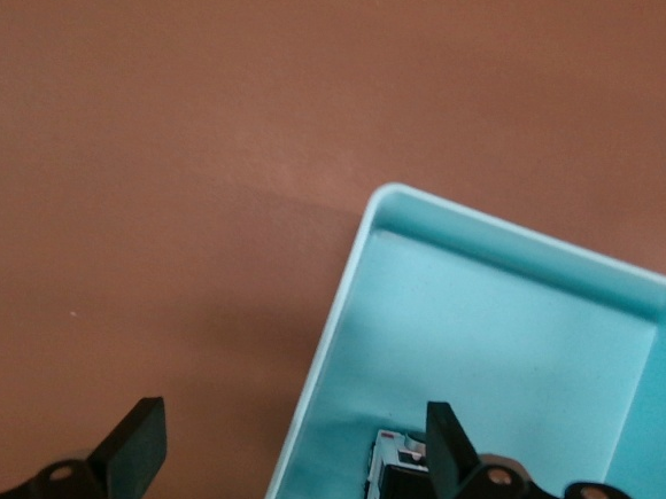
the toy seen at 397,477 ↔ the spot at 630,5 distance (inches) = 14.8
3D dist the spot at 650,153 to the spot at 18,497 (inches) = 16.0
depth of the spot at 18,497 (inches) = 4.1
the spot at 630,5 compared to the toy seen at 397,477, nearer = toy seen at 397,477
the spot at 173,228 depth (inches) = 13.2
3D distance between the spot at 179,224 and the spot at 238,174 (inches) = 2.3
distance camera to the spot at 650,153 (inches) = 13.0
